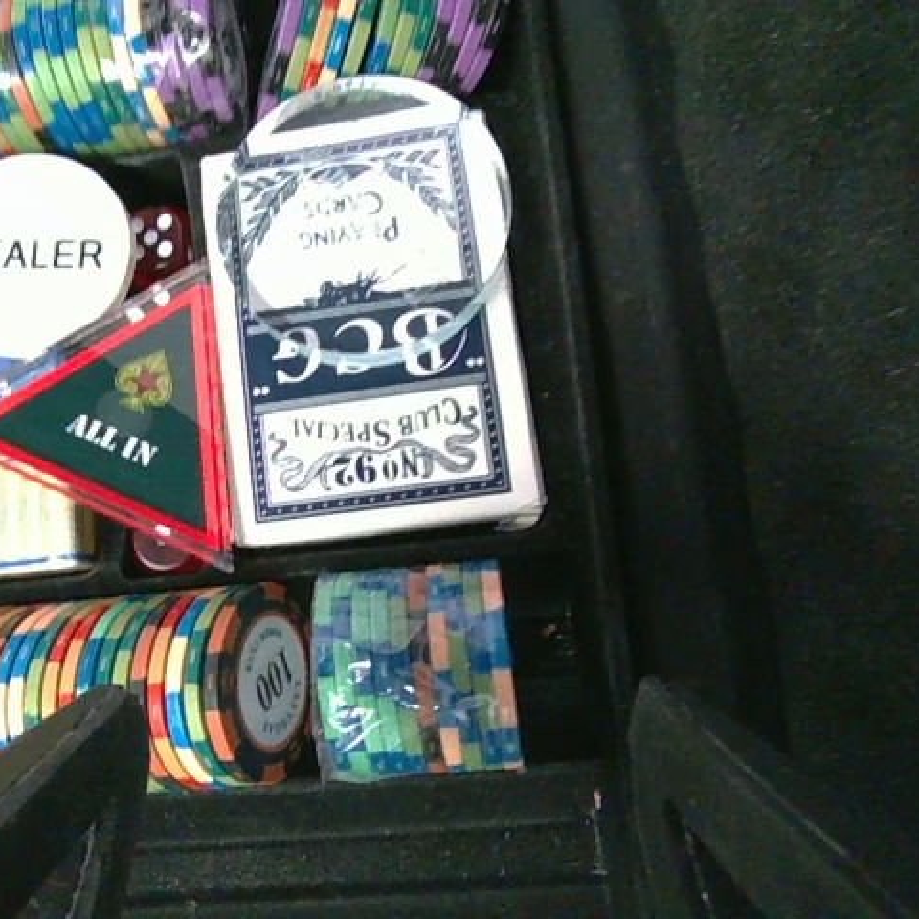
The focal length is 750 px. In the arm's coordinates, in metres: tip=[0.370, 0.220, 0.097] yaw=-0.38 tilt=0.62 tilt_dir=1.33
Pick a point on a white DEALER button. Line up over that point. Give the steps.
White DEALER button: at (27, 253)
Going straight down, the gripper lands at: (407, 693)
Error right in the picture ≈ -0.085 m
Error up in the picture ≈ 0.092 m
Picture right, in the arm's axes = (cos(yaw), sin(yaw)) = (cos(-0.38), sin(-0.38)) = (0.929, -0.371)
Picture up, in the arm's axes = (-sin(yaw), cos(yaw)) = (0.371, 0.929)
Move = error right * picture right + error up * picture up = -0.085 * (0.929, -0.371) + 0.092 * (0.371, 0.929) = (-0.045, 0.117) m
New position = tip + move = (0.370, 0.220) + (-0.045, 0.117) = (0.325, 0.337) m
Distance to move = sqrt((-0.045)^2 + 0.117^2) = 0.125 m
Lined up before moving (within 0.02 m)? 0.125 >= 0.02, so no
